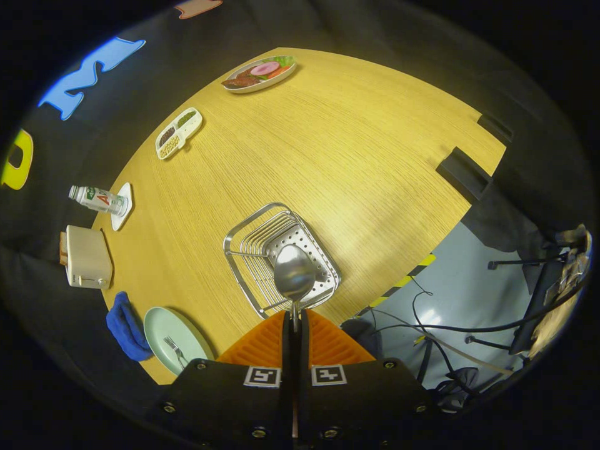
Pick the farther one: the green plate at pixel (167, 324) or the spot at pixel (176, 178). Format: JSON
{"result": "spot at pixel (176, 178)"}

Is the wooden table at pixel (342, 155) nearer than 26 in to the camera or not? Format: JSON
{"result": true}

Checking: how far is the fork at pixel (177, 350) from my camera right now, in inches? Format: JSON
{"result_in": 10.9}

